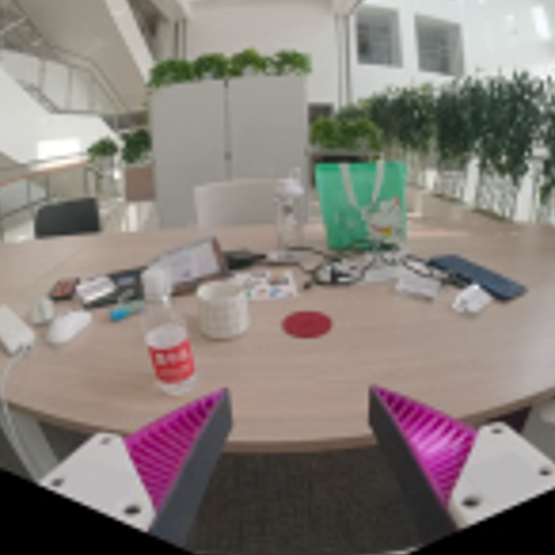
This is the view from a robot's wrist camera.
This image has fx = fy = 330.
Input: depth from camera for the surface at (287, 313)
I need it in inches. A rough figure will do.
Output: 25
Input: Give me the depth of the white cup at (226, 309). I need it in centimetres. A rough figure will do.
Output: 54
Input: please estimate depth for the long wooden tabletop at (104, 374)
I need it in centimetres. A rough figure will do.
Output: 47
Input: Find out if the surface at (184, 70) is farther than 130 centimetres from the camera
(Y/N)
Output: Y
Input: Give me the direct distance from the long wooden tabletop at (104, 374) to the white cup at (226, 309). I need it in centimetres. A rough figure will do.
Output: 23
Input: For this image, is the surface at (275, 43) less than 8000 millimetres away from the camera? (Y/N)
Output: Y
